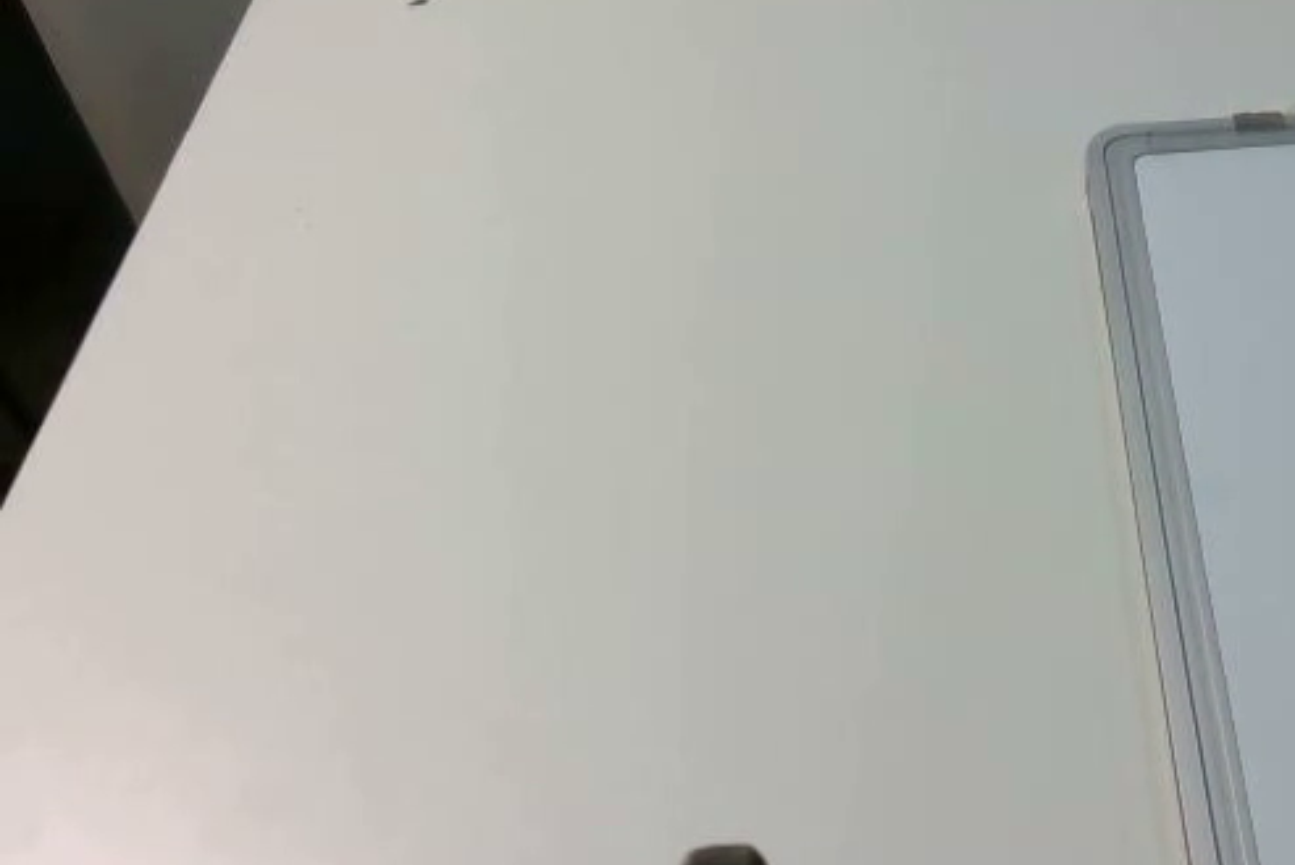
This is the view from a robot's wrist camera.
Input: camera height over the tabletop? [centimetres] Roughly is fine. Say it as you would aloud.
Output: Thirty-eight centimetres.
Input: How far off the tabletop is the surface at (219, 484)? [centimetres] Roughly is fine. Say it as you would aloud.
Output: Zero centimetres.
